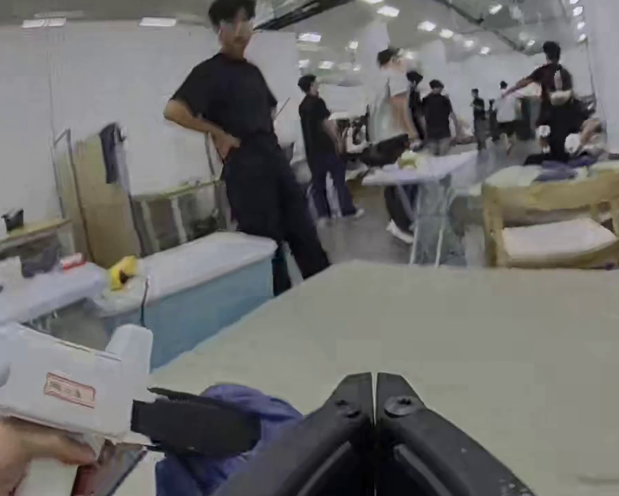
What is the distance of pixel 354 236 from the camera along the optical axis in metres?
3.910

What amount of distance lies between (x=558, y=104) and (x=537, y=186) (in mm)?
2399

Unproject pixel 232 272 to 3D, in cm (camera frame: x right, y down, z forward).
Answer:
(-23.0, 7.4, 115.9)

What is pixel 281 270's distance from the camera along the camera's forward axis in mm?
1740

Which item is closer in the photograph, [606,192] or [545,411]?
[545,411]

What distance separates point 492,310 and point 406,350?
25.6cm

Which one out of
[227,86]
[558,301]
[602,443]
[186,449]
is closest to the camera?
[186,449]

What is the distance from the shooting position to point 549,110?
9.194ft

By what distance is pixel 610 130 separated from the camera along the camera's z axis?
15.449 ft

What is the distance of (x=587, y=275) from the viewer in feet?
2.948

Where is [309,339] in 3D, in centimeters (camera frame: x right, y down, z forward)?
(-0.5, 22.9, 96.4)

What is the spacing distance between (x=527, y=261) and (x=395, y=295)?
21.88 inches

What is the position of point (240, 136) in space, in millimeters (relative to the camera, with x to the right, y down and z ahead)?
(-313, -481, 1656)

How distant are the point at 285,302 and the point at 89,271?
0.594 metres

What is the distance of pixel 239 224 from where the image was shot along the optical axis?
1720mm

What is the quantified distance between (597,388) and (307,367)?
0.587 metres

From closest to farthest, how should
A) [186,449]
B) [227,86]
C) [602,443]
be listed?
[186,449]
[602,443]
[227,86]

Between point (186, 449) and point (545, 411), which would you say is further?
point (545, 411)

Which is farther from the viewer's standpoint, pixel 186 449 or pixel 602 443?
pixel 602 443

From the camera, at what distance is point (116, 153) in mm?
3038

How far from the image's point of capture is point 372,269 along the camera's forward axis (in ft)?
4.407

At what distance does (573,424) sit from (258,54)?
7.194 m

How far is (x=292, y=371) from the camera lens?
2.760 feet
